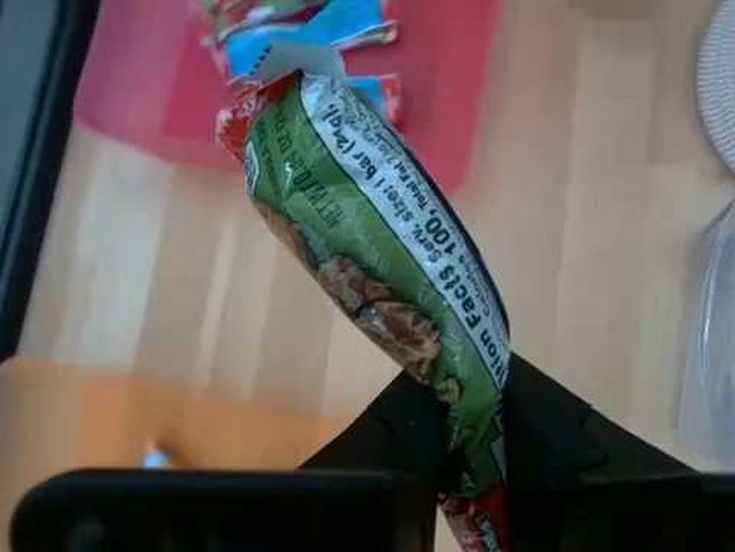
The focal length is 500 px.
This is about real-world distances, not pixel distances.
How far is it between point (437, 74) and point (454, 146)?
57mm

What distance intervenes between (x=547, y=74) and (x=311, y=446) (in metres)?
0.296

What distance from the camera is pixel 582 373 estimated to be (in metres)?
0.293

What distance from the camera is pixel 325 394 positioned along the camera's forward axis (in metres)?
0.323

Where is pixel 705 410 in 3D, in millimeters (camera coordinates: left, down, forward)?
(-196, 78, 273)

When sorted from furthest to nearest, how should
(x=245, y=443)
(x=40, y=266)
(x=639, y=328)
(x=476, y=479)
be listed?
1. (x=40, y=266)
2. (x=245, y=443)
3. (x=639, y=328)
4. (x=476, y=479)

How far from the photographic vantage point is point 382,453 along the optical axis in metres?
0.060

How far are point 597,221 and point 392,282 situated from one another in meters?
0.277

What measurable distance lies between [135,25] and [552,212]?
311 mm

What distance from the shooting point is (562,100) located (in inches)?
12.99

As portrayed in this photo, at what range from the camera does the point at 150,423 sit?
13.55 inches

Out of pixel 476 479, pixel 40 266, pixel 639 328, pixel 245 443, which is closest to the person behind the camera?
pixel 476 479

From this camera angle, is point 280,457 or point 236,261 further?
point 236,261

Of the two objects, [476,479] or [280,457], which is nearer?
[476,479]

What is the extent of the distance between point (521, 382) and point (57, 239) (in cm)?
40.8

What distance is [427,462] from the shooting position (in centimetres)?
6.2

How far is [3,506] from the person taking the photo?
12.24 inches

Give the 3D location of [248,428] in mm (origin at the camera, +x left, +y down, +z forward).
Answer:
(77, 100, 329)

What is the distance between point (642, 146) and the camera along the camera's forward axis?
31.2cm

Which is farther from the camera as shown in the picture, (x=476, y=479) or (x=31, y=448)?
(x=31, y=448)

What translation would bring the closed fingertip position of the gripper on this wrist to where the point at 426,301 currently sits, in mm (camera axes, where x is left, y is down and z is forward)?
(8, -16, -34)

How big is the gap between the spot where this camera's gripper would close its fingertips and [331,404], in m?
0.225

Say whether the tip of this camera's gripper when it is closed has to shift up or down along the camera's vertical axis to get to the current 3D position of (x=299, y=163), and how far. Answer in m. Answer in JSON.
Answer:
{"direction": "up", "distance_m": 0.037}

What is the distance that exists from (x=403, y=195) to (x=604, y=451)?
0.145ft

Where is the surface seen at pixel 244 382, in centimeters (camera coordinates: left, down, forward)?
(8.2, 7.1, 33.6)

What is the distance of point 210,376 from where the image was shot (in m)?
0.342

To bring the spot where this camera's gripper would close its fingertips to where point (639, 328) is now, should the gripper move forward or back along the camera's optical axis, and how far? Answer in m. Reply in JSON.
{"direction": "forward", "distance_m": 0.183}
